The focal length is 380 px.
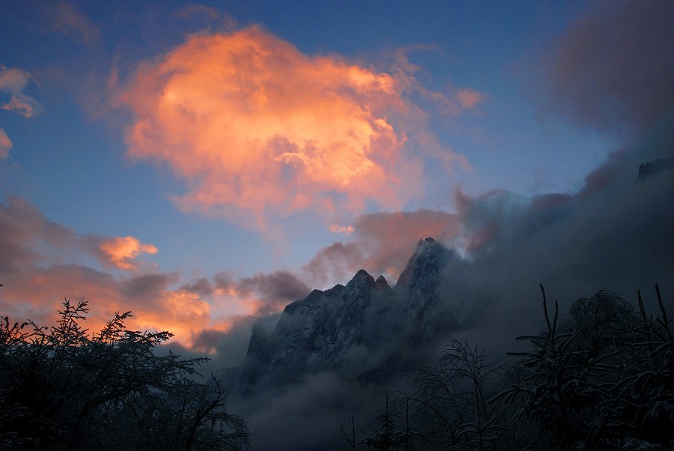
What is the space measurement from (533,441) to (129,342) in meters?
22.7

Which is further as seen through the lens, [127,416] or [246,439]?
[246,439]

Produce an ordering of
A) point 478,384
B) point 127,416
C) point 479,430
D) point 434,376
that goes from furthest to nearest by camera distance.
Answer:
point 434,376 > point 127,416 > point 478,384 > point 479,430

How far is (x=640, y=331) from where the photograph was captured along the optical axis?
880 cm

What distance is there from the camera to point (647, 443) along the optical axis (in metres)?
8.04

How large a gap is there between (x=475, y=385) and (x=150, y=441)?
20686 millimetres

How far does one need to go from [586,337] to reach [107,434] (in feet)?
92.1

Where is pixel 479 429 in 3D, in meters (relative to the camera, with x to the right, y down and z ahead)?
(4.23, 6.06, 11.27)

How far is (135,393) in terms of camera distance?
1727cm

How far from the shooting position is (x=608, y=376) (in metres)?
15.0

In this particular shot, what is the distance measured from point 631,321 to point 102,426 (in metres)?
32.2

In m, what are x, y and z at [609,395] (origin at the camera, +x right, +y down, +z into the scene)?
(5.71, 3.57, 7.96)

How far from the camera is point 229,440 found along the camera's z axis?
2419cm

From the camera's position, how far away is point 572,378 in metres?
7.79

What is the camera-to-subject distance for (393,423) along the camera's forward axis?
1838 centimetres

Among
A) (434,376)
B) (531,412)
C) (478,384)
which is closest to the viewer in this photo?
(531,412)

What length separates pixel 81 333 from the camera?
57.6 feet

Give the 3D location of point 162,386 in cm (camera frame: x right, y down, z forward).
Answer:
(-771, 712, 1683)

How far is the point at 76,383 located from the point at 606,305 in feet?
108

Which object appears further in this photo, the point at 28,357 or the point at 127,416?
the point at 127,416

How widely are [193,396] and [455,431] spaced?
14.1m

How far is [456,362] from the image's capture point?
20.9 m

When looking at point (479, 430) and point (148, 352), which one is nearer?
point (479, 430)
